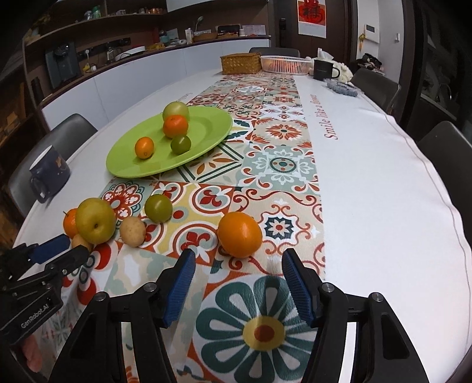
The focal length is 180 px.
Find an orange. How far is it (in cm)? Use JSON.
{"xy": [239, 234], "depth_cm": 12.9}
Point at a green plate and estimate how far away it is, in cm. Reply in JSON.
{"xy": [206, 123], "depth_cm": 29.3}
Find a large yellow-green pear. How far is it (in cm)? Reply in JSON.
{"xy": [95, 219], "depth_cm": 13.6}
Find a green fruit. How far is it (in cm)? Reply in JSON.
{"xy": [158, 208], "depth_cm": 16.0}
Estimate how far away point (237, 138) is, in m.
0.267
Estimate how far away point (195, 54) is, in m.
1.388
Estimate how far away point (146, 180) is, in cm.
22.0
